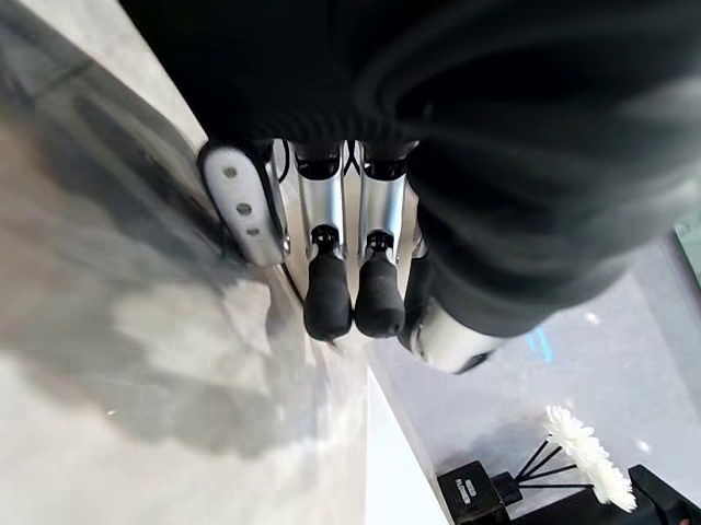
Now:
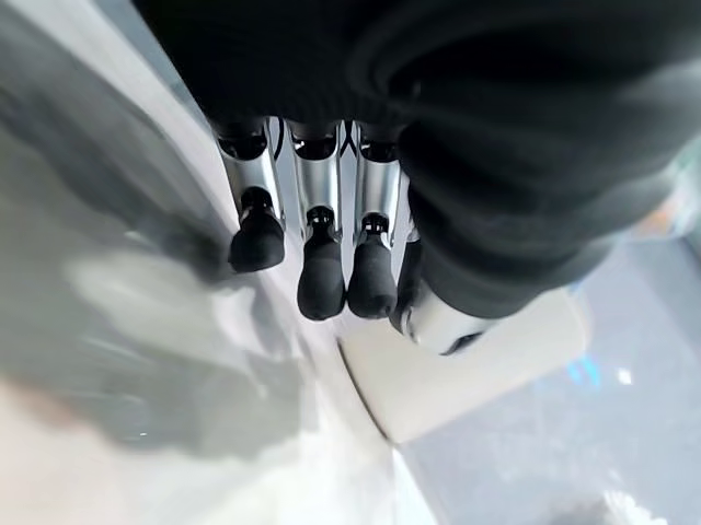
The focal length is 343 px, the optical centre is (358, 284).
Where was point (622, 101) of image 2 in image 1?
on the gripper
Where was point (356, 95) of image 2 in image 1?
on the gripper
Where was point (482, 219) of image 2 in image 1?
on the gripper
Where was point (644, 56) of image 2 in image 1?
on the gripper
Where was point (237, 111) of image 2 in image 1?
on the gripper
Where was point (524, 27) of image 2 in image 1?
on the gripper
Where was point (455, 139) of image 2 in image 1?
on the gripper
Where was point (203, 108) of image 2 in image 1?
on the gripper
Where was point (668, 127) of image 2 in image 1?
on the gripper
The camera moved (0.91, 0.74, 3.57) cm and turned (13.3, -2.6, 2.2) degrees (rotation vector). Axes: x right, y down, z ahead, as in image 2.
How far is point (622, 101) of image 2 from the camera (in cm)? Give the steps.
Same point in image 1: it moves with the camera, so can't triangulate
Depth by eye ≈ 4.3 cm
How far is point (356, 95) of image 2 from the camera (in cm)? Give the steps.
Same point in image 1: it moves with the camera, so can't triangulate
Depth by eye ≈ 6.2 cm
